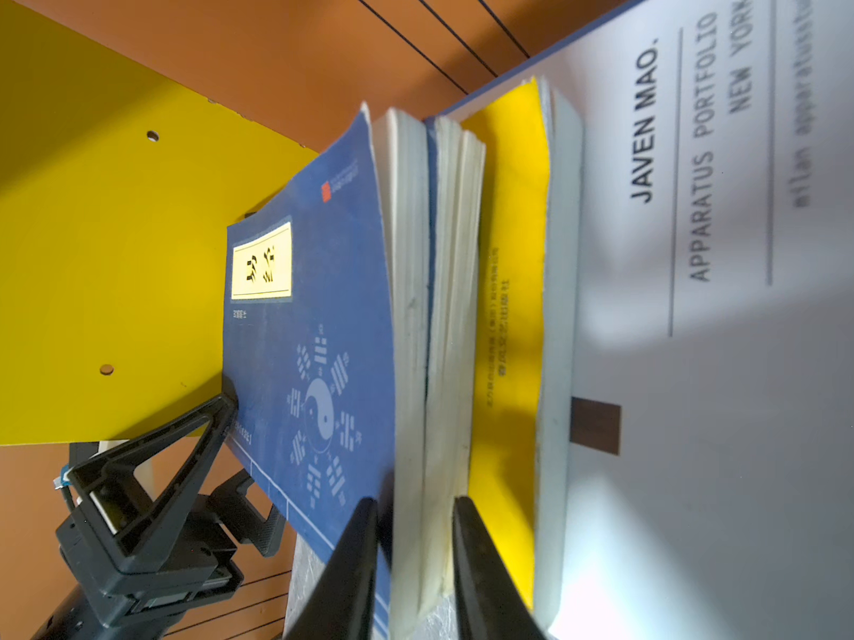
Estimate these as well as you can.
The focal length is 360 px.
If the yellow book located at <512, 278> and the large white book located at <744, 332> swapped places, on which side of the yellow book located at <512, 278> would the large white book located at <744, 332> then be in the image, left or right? Left
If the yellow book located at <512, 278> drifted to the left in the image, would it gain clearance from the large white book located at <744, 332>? Yes
